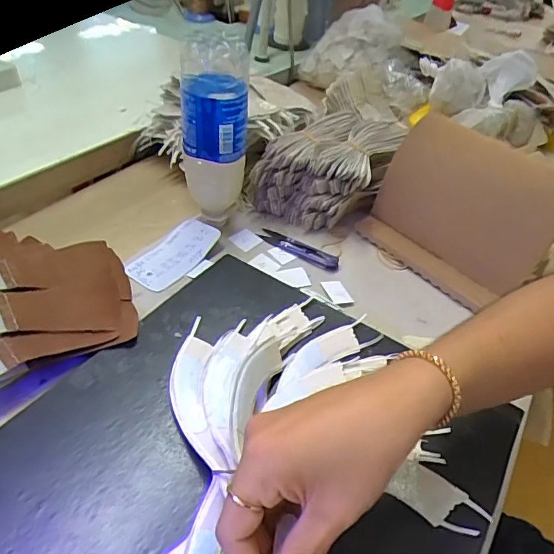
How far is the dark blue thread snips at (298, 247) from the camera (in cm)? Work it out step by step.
Endpoints: (257, 234), (338, 267)
Physical span ≈ 9.9 cm
Apparent span = sqrt((338 - 257)^2 + (267 - 234)^2) = 87 px
Focal length ≈ 470 px
Depth = focal length * physical span / apparent span = 470 * 9.9 / 87 = 53.5 cm
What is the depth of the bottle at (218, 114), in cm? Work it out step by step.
Endpoints: (213, 30), (213, 222)
Physical span ≈ 19.9 cm
Apparent span = 222 - 30 = 192 px
Depth = focal length * physical span / apparent span = 470 * 19.9 / 192 = 48.7 cm
